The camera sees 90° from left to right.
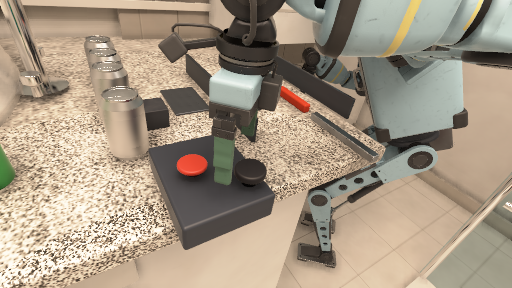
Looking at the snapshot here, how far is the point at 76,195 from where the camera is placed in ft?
1.28

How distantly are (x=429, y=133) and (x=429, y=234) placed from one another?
101.6 cm

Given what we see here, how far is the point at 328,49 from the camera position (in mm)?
243

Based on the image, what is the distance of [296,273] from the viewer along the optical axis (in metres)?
1.25

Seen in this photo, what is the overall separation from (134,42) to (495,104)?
1989 millimetres

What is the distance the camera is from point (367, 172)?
0.96 metres

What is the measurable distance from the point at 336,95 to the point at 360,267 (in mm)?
1025

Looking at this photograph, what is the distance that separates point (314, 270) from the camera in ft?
4.19

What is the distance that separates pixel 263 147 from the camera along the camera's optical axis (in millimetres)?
549

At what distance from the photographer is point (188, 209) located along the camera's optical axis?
0.34m

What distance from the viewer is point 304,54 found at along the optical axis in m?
1.15

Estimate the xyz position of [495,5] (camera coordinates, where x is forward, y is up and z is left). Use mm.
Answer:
(227, 122, -211)

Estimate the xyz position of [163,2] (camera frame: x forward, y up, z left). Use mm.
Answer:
(1017, 557, 364)

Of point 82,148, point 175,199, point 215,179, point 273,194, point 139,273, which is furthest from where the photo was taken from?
point 139,273

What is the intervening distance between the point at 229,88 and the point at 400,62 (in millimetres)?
508

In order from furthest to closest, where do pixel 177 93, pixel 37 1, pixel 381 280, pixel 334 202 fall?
1. pixel 334 202
2. pixel 381 280
3. pixel 37 1
4. pixel 177 93

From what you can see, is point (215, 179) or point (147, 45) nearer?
point (215, 179)

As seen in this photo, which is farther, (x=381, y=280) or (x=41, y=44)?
(x=381, y=280)

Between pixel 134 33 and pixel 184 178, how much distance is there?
2.979 ft

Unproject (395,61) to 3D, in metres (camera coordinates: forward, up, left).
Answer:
(0.603, 0.192, -0.325)

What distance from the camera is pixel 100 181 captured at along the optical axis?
41.8cm

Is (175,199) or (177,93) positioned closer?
(175,199)

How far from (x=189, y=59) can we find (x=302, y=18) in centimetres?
49.8
